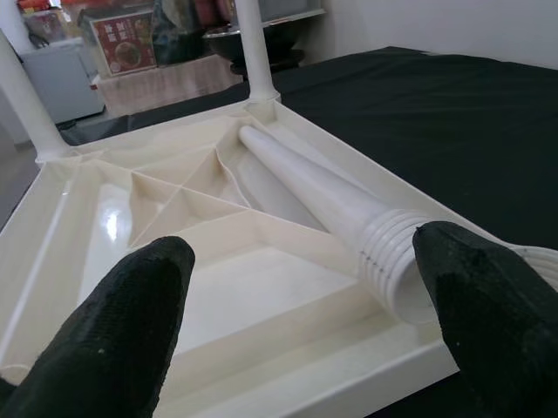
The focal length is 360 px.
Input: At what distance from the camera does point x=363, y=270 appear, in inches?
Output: I'd say 7 inches.
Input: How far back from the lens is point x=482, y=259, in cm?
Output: 7 centimetres from the camera.
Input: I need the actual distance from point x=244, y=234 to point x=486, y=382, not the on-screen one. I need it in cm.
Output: That's roughly 21 centimetres.
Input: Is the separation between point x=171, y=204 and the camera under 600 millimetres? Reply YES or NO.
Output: YES
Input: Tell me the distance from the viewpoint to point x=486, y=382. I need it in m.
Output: The depth is 0.07 metres.
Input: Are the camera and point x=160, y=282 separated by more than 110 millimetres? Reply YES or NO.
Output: NO
